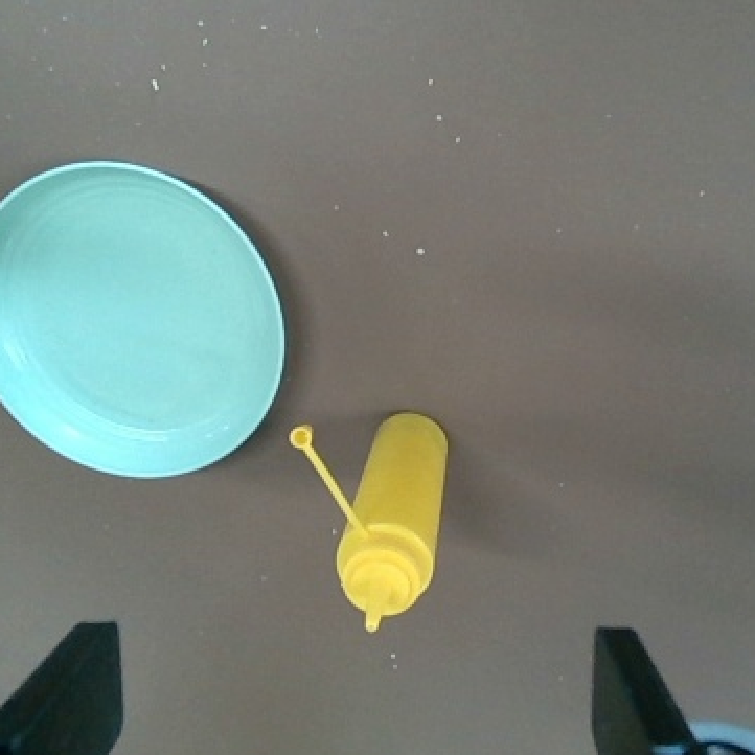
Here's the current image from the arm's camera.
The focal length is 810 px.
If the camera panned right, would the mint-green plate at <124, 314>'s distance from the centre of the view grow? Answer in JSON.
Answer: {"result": "yes"}
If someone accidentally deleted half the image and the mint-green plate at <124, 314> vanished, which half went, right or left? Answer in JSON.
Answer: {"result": "left"}
